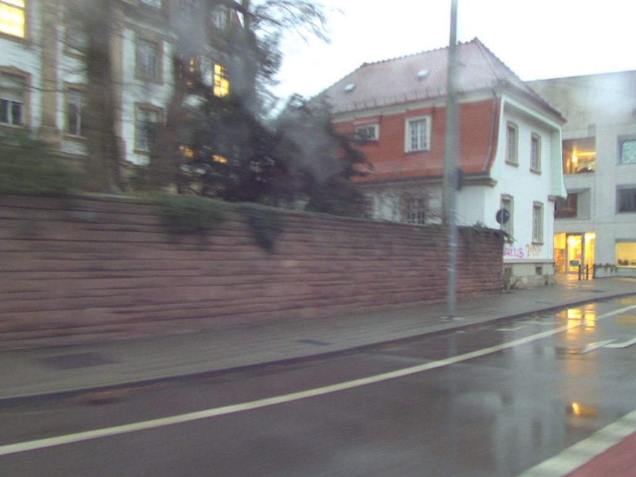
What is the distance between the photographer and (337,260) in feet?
49.6

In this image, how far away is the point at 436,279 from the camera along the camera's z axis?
19.2 metres

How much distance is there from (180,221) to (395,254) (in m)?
7.56

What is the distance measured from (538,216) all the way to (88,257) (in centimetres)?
2429

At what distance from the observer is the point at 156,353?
29.8 feet

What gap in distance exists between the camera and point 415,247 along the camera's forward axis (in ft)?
59.5

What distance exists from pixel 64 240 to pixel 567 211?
45022 mm

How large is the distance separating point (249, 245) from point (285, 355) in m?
3.81

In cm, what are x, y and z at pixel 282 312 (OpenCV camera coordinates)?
(-77, 158, 1348)

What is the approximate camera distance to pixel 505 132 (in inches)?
1013

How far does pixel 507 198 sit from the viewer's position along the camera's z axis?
26500 millimetres

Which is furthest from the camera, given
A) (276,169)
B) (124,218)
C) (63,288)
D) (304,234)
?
(276,169)

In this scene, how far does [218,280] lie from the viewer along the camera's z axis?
12.1m

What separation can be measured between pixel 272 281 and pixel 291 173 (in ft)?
14.3

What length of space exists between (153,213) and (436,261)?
10630 mm

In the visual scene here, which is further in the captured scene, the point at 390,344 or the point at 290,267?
the point at 290,267

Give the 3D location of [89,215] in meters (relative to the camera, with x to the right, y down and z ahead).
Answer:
(-3.77, -0.37, 10.07)

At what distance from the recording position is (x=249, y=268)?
12.7 meters

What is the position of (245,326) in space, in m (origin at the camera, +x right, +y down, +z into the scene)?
(-1.48, 1.73, 12.46)

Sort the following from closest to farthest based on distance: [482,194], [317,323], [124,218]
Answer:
1. [124,218]
2. [317,323]
3. [482,194]

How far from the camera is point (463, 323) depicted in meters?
13.9

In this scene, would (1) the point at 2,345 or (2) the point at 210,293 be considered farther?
(2) the point at 210,293

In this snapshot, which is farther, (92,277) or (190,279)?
(190,279)
